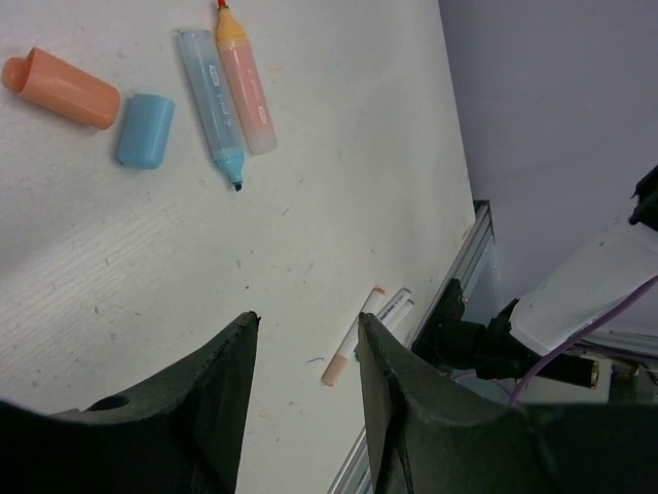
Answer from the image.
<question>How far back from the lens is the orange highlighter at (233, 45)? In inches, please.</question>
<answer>Roughly 10 inches from the viewpoint.</answer>
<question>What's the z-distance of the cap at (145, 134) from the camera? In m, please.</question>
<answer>0.22 meters from the camera.</answer>
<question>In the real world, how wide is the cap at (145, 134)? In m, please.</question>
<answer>It measures about 0.02 meters.</answer>
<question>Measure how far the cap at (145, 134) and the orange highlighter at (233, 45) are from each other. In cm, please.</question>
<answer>Around 9 centimeters, point to point.</answer>
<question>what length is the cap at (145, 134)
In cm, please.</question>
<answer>Around 4 centimeters, longest side.</answer>
